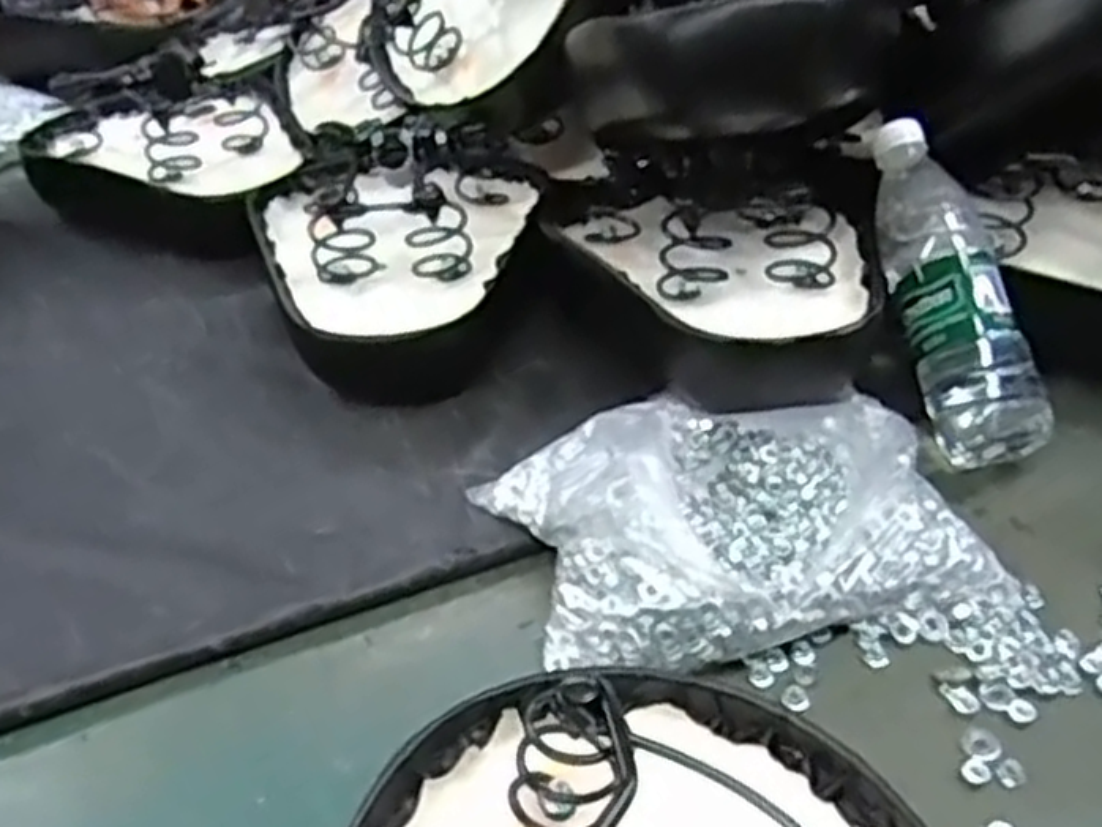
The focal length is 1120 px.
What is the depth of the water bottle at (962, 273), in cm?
70.1
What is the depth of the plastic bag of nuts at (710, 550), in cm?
60.7
